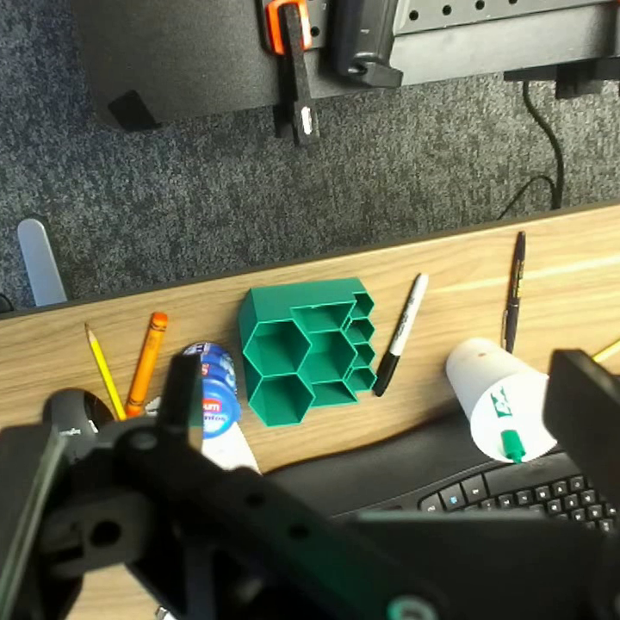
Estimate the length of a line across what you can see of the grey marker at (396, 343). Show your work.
Physical span ≈ 13.6 cm
Edges: (375, 394), (426, 274)
Apparent span = sqrt((426 - 375)^2 + (394 - 274)^2) = 130 px
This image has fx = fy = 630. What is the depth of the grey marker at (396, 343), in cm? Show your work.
Depth = focal length * physical span / apparent span = 630 * 13.6 / 130 = 65.9 cm
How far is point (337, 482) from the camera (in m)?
0.664
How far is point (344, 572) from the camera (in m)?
0.076
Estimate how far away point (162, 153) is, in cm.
129.3
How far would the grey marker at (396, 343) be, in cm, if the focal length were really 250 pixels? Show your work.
Depth = focal length * physical span / apparent span = 250 * 13.6 / 130 = 26.2 cm
